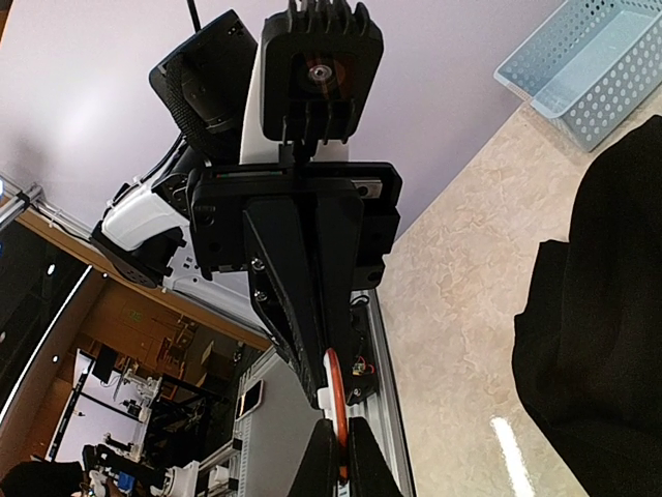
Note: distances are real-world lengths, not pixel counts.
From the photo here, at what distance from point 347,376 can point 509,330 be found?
1.024ft

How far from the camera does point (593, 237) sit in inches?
8.24

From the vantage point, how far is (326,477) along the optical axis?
0.07 metres

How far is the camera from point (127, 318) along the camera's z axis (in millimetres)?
4517

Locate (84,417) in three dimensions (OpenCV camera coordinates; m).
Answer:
(-2.213, 1.499, 2.336)

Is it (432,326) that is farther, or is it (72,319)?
(72,319)

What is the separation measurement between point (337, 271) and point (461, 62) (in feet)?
1.83

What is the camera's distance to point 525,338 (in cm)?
30.8

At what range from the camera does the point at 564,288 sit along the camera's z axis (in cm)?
22.4

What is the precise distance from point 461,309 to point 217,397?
11.111 ft

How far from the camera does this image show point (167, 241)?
17.61 inches

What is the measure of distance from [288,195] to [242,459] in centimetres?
81.3

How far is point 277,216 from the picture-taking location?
0.434 ft

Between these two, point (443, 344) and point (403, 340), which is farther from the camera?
point (403, 340)

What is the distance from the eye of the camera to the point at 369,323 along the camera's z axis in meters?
0.59

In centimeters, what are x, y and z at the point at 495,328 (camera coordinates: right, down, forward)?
(19.1, 9.4, 37.7)

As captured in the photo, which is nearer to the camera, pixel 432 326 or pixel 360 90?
pixel 360 90
